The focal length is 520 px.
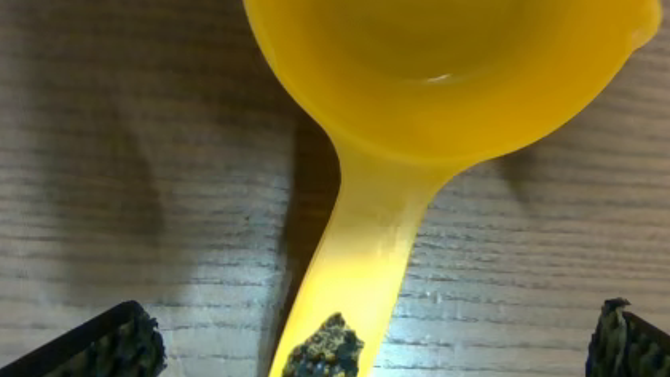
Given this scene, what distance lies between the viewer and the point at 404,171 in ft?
0.304

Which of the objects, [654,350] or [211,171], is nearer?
[654,350]

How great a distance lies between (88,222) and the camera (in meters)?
0.114

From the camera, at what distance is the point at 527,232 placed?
125 mm

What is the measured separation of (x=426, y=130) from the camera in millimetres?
94

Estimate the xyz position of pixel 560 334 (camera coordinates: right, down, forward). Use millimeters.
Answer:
(60, 39, 136)

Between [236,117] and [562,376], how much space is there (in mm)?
111

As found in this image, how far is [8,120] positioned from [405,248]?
8.2 centimetres

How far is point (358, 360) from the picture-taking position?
11.3cm

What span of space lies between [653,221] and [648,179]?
0.039 ft

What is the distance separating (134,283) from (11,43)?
0.054m

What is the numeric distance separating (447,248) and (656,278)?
0.061 meters

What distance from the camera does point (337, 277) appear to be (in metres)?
0.105

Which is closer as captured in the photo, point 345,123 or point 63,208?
point 345,123

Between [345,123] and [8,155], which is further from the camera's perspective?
[8,155]

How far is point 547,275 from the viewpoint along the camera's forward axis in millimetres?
129

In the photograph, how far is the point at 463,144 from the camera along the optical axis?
90 millimetres

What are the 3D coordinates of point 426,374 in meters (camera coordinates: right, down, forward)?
(0.024, 0.048, 0.135)

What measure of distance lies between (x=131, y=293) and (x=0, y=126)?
0.043 metres

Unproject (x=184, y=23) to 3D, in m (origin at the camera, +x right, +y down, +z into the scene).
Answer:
(-0.029, -0.032, 0.102)

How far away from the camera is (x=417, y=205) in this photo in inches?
3.87
